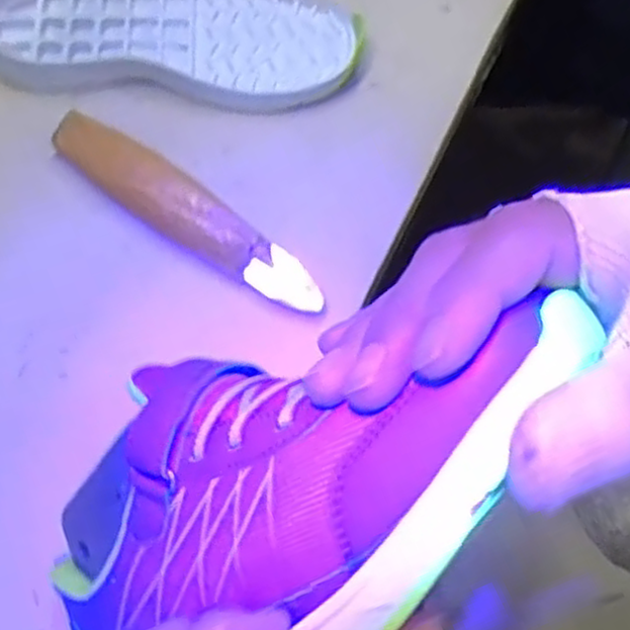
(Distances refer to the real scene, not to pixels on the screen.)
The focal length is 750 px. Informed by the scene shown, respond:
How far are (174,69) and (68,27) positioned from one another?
68 millimetres

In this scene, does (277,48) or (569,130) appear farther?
(569,130)

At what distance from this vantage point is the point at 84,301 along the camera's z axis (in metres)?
0.38

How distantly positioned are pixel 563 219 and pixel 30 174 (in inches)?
11.72

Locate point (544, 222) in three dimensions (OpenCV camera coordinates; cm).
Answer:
(5.8, -2.3, 19.3)

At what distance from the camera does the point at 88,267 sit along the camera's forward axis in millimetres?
383

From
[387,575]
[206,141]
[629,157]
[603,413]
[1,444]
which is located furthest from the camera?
[629,157]

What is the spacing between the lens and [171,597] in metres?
0.24

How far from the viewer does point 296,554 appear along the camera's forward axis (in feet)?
0.70

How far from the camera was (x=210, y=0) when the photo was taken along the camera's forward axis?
0.43m

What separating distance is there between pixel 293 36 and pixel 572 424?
323mm

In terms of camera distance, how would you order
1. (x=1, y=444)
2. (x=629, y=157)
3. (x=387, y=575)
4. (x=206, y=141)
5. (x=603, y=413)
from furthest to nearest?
(x=629, y=157) → (x=206, y=141) → (x=1, y=444) → (x=387, y=575) → (x=603, y=413)

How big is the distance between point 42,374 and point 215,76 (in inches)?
7.38

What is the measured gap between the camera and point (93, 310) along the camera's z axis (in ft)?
1.23

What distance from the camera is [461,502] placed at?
0.604 ft

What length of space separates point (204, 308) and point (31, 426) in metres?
0.10

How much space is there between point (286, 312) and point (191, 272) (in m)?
0.05

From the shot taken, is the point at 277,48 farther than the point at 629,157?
No

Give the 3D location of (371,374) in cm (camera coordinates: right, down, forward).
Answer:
(1.4, 1.5, 19.0)

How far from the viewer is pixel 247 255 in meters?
0.37

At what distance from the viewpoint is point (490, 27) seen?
1.457 ft

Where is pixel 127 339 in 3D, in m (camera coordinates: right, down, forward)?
(-0.094, 0.012, 0.373)

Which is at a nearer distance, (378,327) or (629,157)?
(378,327)
